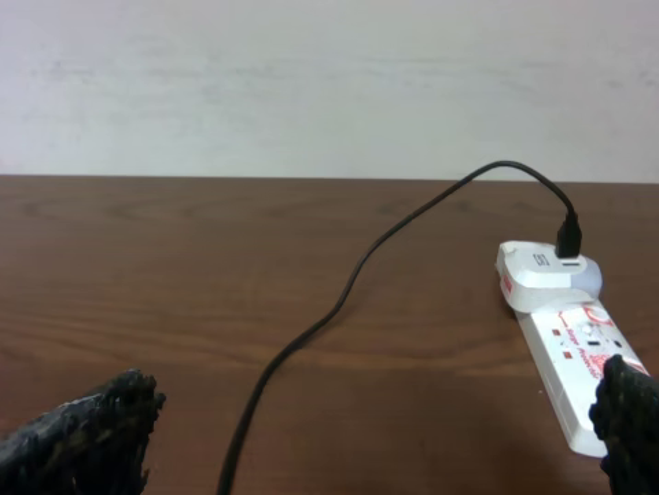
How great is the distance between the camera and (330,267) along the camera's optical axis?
437mm

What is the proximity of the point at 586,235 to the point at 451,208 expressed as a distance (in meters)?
0.152

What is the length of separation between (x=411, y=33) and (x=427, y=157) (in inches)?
6.17

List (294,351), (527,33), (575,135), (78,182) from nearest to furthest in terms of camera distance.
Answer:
(294,351) → (527,33) → (575,135) → (78,182)

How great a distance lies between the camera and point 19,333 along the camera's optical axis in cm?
38.4

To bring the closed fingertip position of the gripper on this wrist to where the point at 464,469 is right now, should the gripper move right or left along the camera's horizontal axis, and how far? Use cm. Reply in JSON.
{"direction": "right", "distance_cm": 7.1}

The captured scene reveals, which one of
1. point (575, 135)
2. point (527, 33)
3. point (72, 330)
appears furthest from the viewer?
point (575, 135)

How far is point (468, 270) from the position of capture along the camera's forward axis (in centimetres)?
41.7

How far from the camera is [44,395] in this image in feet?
1.063

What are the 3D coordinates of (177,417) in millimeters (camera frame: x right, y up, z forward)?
(-98, -111, 298)

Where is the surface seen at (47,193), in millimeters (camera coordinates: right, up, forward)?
(-384, 74, 637)

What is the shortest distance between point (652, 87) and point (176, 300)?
605 mm

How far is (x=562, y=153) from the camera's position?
1.889 ft

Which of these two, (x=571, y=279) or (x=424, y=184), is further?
(x=424, y=184)

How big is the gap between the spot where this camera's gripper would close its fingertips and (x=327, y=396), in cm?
21.9

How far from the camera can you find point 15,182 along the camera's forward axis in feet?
2.227

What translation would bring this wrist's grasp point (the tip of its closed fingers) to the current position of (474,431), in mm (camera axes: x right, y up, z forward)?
(83, -80, 176)

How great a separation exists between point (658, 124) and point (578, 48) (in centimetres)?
15.3

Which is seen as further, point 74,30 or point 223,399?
point 74,30

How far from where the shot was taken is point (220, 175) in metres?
0.645

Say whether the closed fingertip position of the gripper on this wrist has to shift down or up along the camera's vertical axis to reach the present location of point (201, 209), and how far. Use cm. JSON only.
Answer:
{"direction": "up", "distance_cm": 8.1}

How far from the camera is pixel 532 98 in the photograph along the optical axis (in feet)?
1.792

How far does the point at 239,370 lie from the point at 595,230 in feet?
1.297

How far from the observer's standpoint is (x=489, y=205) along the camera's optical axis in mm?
530

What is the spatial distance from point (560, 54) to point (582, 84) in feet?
0.162

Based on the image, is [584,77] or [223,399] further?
[584,77]

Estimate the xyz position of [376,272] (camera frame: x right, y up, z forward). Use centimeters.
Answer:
(4.6, -2.4, 42.3)
